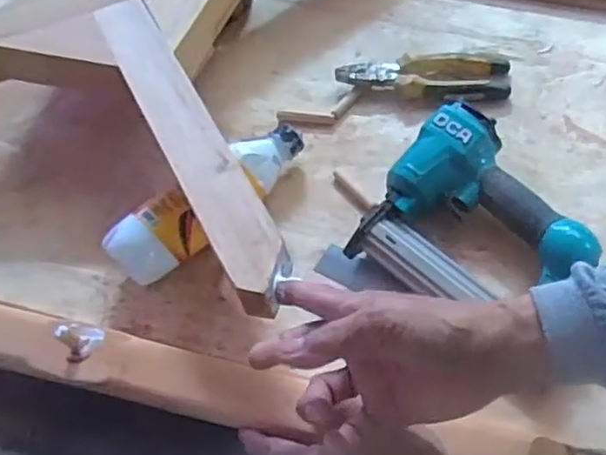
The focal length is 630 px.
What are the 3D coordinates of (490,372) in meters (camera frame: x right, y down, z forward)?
(0.110, 0.085, 0.351)

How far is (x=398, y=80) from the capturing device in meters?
0.635

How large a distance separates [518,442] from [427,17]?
477mm

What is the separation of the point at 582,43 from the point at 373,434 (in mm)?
480

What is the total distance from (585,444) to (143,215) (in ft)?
1.302

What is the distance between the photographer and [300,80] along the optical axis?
0.686 m

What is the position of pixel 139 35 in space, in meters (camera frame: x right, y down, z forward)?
(-0.136, -0.173, 0.627)

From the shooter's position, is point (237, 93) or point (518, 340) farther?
point (237, 93)

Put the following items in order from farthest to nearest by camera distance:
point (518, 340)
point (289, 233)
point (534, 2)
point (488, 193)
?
point (534, 2) → point (289, 233) → point (488, 193) → point (518, 340)

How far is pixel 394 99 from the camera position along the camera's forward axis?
645 millimetres

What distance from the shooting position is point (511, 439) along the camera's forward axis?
42.6 centimetres

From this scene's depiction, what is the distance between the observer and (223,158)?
52.6cm

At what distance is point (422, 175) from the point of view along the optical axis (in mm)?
525

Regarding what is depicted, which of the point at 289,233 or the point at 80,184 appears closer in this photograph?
the point at 289,233

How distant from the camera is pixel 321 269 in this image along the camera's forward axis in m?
0.564

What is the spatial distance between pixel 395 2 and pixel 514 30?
14.6 centimetres

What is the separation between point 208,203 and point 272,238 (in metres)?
0.060

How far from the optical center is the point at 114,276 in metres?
0.603

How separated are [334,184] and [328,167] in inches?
0.79

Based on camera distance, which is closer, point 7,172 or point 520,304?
point 520,304

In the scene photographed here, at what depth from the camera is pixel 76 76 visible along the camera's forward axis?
65.6cm

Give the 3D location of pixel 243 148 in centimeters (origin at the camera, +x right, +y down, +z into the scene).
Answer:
(-4.5, -7.0, 59.0)

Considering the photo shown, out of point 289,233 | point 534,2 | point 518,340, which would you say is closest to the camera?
point 518,340
